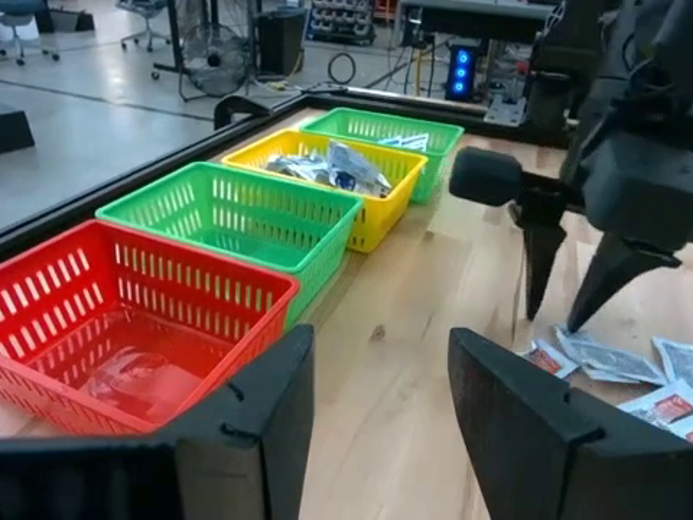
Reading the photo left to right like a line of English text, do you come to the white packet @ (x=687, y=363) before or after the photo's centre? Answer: After.
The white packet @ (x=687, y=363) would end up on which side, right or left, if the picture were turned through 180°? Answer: Left.
